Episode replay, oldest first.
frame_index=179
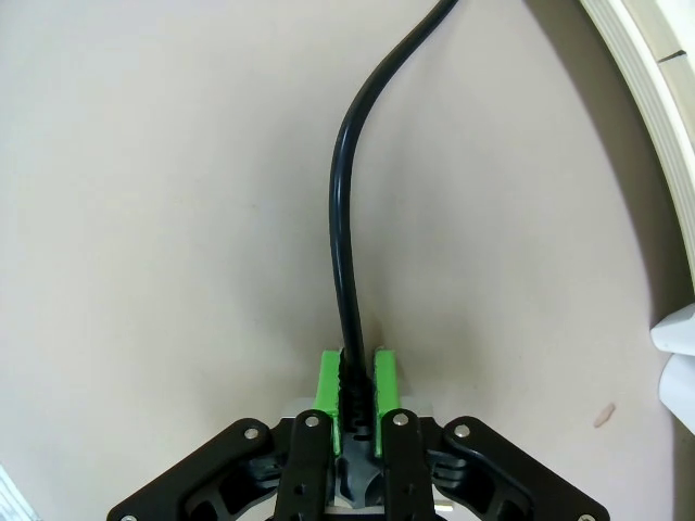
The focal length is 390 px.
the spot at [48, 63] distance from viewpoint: 137 mm
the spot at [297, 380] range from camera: 161 mm
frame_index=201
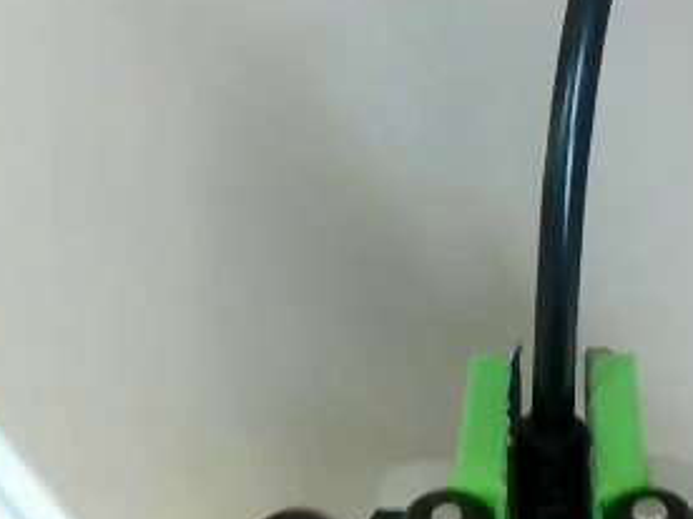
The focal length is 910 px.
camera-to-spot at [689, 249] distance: 217 mm
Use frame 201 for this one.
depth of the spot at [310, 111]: 222 mm
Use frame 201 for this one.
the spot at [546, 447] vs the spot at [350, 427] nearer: the spot at [546, 447]
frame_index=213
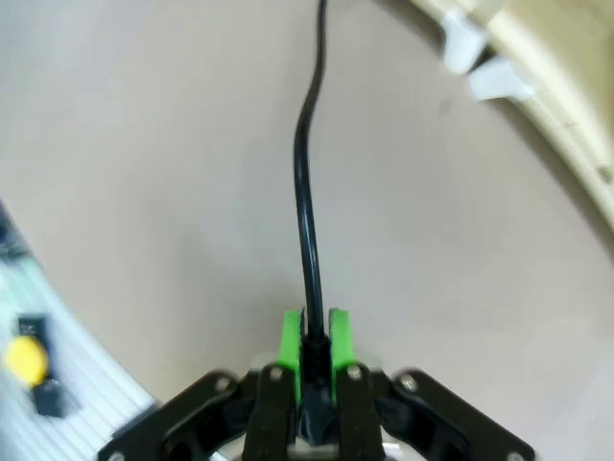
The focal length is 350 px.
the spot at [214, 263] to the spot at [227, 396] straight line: 176 mm
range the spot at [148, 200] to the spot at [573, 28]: 462 mm
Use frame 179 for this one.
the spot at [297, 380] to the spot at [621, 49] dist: 187 mm
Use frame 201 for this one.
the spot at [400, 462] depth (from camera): 230 mm
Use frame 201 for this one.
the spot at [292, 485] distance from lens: 233 mm
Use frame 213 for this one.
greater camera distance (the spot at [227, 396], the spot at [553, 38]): the spot at [553, 38]
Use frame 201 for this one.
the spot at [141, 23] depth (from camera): 224 mm
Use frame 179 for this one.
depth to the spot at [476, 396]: 164 mm
